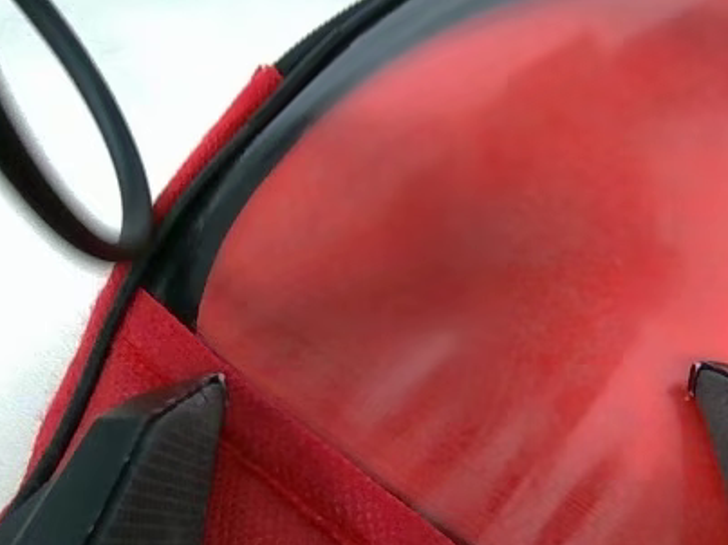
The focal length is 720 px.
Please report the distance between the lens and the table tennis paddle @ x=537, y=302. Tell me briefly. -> 111 mm.
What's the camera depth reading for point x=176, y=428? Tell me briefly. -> Around 83 mm.
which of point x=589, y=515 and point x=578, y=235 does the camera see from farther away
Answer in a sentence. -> The more distant is point x=578, y=235.
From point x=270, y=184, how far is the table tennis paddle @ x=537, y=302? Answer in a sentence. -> It comes to 50 mm.
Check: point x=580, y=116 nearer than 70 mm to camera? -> no
